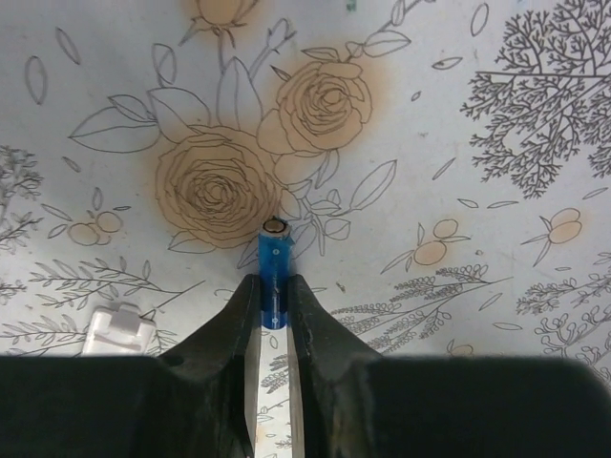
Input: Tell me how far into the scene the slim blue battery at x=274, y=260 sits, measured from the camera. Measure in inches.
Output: It's about 5.5 in away.
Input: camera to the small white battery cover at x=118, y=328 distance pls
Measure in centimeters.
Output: I'd say 15.2 cm.
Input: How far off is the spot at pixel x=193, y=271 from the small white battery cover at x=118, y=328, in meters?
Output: My estimate is 0.039 m.
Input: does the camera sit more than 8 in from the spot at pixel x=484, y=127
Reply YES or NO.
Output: NO
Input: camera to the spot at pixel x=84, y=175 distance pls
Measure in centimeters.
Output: Somewhere near 12.1 cm.
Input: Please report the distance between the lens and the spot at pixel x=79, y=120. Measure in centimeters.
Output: Roughly 11.2 cm.
